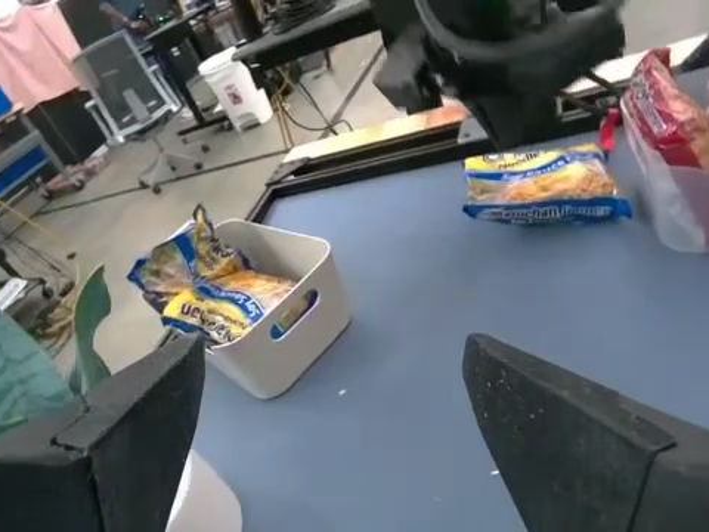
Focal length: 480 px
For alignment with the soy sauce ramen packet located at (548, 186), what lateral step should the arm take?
21cm to the right

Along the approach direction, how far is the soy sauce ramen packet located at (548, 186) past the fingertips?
approximately 32cm

